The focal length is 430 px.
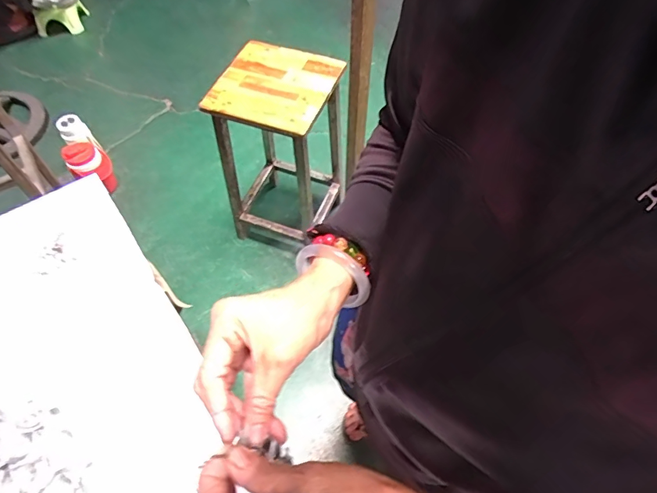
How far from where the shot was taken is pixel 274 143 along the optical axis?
1.59m

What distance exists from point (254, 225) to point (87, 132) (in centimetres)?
77.7

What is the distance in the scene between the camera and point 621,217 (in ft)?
0.58

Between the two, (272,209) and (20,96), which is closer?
(272,209)

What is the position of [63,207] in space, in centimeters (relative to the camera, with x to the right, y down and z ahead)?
(-41.8, -6.1, 68.0)

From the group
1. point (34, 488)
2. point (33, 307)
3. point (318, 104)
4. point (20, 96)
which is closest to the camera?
point (34, 488)

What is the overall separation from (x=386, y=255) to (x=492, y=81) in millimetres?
136

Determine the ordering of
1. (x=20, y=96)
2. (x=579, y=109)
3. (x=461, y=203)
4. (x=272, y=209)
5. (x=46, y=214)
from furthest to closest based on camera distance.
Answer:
(x=20, y=96) > (x=272, y=209) > (x=46, y=214) > (x=461, y=203) > (x=579, y=109)

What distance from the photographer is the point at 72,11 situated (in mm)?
2292

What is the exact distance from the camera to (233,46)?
8.084 feet

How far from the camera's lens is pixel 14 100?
6.103 ft

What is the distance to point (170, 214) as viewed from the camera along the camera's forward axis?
5.326ft

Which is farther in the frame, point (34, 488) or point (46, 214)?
point (46, 214)

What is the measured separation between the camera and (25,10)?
2.06m

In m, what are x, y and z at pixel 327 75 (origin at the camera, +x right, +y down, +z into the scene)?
(-0.002, -0.449, 1.136)

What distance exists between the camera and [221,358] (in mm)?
270

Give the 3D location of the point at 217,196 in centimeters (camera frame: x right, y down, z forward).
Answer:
(-43.4, -19.6, 168.1)

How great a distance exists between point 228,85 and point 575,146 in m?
1.08

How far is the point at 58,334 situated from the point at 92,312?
49 mm

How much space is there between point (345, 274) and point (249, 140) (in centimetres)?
149.2

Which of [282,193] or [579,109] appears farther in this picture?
[282,193]

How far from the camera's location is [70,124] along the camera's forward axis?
5.194 feet

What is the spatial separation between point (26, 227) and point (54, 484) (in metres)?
0.38
